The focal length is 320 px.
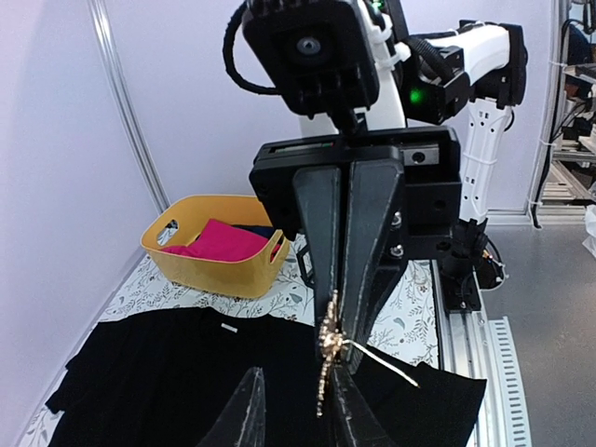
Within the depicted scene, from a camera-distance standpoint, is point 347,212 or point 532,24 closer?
point 347,212

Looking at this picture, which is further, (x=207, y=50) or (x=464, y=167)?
(x=207, y=50)

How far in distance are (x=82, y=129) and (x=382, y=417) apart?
0.82m

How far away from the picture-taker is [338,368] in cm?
8.7

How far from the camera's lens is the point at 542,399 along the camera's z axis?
321mm

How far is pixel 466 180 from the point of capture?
44.6 centimetres

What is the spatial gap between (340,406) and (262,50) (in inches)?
4.06

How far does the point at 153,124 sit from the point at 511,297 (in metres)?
0.92

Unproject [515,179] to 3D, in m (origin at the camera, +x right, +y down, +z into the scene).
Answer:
(0.527, -0.096, 0.632)

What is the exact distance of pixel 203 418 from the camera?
0.41 metres

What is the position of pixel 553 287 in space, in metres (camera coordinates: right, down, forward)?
(0.511, 0.134, 0.475)

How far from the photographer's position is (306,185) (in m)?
0.13

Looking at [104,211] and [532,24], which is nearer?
[532,24]

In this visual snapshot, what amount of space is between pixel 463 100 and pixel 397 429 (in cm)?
40.6

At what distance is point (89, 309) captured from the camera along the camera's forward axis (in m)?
0.61

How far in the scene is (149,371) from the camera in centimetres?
48.6

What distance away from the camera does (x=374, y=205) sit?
0.12 m
